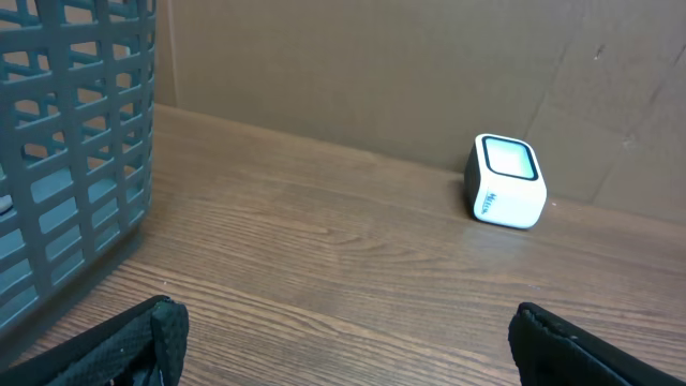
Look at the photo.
How far is the grey basket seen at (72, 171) in front of your fingers, counting only the gripper's forward direction in mm?

128 mm

How far sideways must you move the gripper to be aligned with the grey basket in mm?

169 mm left

